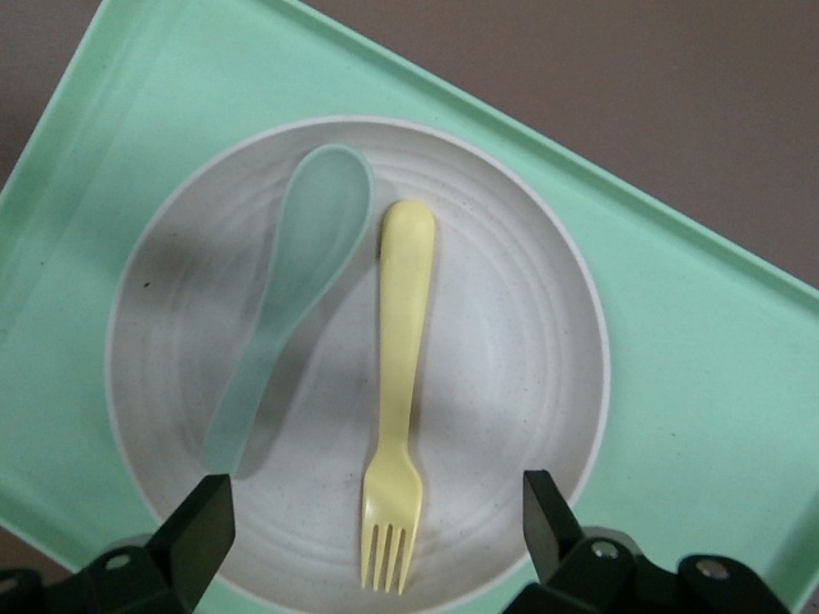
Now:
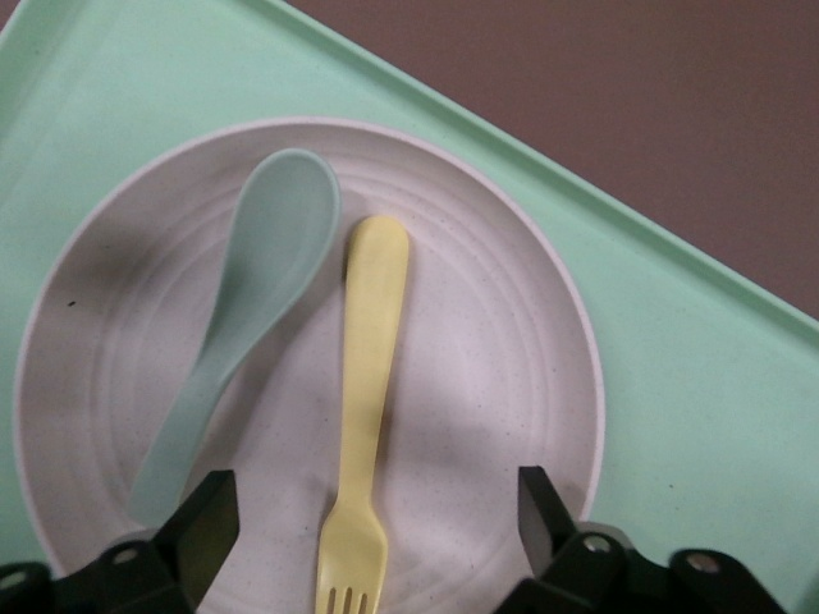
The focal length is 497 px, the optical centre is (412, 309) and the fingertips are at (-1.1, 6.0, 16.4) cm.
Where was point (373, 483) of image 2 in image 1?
[409, 435]
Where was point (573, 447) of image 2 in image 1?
[584, 398]
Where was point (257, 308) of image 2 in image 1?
[304, 285]
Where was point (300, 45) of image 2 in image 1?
[331, 48]
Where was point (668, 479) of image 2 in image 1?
[668, 427]
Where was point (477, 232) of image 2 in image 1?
[495, 212]
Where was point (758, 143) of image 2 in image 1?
[752, 123]
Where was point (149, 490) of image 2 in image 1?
[218, 442]
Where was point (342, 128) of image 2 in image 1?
[374, 124]
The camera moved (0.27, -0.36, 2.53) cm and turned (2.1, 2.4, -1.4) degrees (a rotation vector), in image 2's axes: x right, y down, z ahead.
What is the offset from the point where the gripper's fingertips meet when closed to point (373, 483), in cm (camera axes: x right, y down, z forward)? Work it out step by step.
In image 1: (409, 435)
Lens distortion: small
With the camera's turn undone = (409, 435) rotated by (-2.1, -2.4, 1.4) degrees = (385, 454)
Shift in y = 454 - 483 = -29 px
Pixels from centre = 454 - 309 = 145 px
Depth = (focal length * move down - pixels from centre * move ahead) / shift = (497 * (-0.36) - 145 * 2.53) / (-29) = (-178.92 - 366.85) / (-29) = -545.77 / (-29) = 18.8 cm
Right of the camera = (x - centre x) * depth / focal length = (373 - 412) * 18.8 / 497 = -1.5 cm
Down from the camera = (y - centre y) * depth / focal length = (483 - 309) * 18.8 / 497 = 6.6 cm
From the fingertips = (right, down, depth) - fingertips = (-1.5, 6.6, 18.8) - (-1.1, 6.0, 16.4) = (-0.4, 0.6, 2.4) cm
Between the fingers? no
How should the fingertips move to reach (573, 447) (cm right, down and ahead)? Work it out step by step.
In image 1: (584, 398)
Lens distortion: small
With the camera's turn undone = (584, 398) rotated by (-2.1, -2.4, 1.4) degrees = (560, 420)
Shift in y = 420 - 447 = -27 px
Pixels from centre = 420 - 309 = 111 px
Depth = (focal length * move down - pixels from centre * move ahead) / shift = (497 * (-0.36) - 111 * 2.53) / (-27) = (-178.92 - 280.83) / (-27) = -459.75 / (-27) = 17.0 cm
Right of the camera = (x - centre x) * depth / focal length = (573 - 412) * 17.0 / 497 = 5.5 cm
Down from the camera = (y - centre y) * depth / focal length = (447 - 309) * 17.0 / 497 = 4.7 cm
From the fingertips = (right, down, depth) - fingertips = (5.5, 4.7, 17.0) - (-1.1, 6.0, 16.4) = (6.6, -1.3, 0.6) cm
Between the fingers? no
